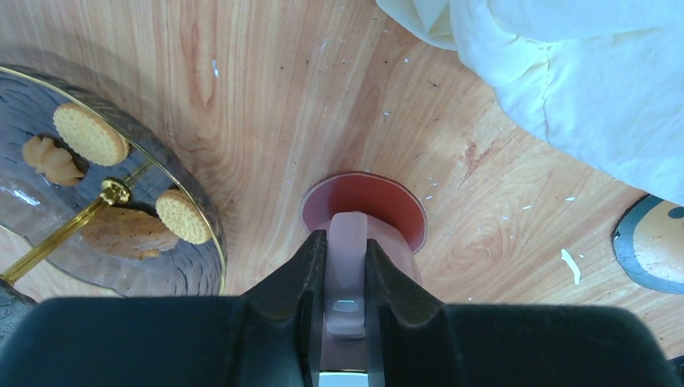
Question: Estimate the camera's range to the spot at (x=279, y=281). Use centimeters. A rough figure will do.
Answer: 9

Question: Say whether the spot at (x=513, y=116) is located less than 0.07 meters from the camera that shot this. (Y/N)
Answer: N

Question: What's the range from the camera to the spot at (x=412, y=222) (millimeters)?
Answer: 223

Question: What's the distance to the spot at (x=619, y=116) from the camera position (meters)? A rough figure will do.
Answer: 0.08

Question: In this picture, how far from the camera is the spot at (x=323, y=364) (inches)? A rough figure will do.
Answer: 5

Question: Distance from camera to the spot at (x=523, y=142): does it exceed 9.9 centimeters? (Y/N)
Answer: Y

